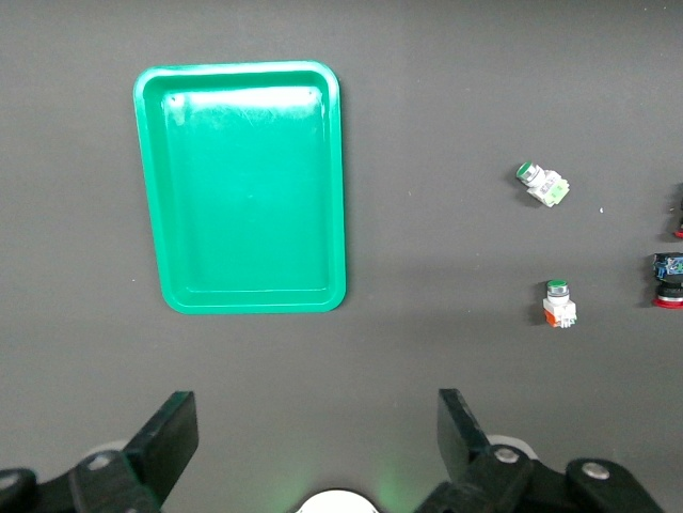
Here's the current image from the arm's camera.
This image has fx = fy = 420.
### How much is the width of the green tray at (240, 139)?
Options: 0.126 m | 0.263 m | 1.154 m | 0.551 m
0.263 m

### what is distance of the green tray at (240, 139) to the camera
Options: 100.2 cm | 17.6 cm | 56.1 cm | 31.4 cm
56.1 cm

